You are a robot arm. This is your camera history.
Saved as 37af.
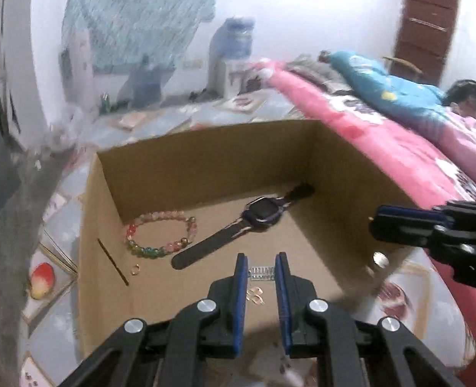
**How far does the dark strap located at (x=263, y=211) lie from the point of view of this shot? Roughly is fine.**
Approximately 30 centimeters.

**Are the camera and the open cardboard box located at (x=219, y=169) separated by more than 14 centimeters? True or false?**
True.

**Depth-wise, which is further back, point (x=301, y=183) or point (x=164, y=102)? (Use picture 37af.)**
Point (x=164, y=102).

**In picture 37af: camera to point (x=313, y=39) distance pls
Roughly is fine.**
Approximately 187 centimeters.

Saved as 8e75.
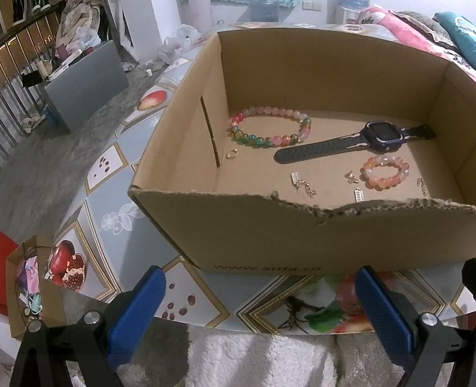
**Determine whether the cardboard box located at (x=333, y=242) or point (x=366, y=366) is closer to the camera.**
The cardboard box located at (x=333, y=242).

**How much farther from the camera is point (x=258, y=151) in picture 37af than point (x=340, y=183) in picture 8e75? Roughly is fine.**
9 centimeters.

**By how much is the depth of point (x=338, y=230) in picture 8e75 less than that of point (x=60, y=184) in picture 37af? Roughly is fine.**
25 centimeters.

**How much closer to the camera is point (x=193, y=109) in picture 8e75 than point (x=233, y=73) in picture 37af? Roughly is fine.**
163 centimeters.

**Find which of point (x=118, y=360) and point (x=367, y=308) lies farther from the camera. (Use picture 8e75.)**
Point (x=367, y=308).

